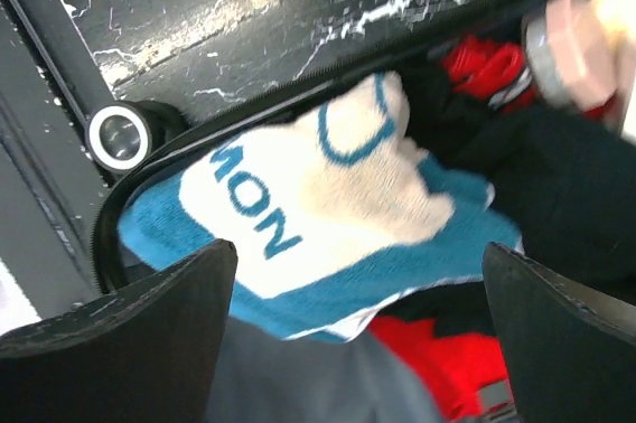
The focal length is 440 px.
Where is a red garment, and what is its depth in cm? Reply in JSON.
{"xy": [486, 69], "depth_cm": 25.8}
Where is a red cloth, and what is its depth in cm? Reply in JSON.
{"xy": [454, 366], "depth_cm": 35.6}
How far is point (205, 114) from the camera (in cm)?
36.4
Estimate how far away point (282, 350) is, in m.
0.364
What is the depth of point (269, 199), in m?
0.221
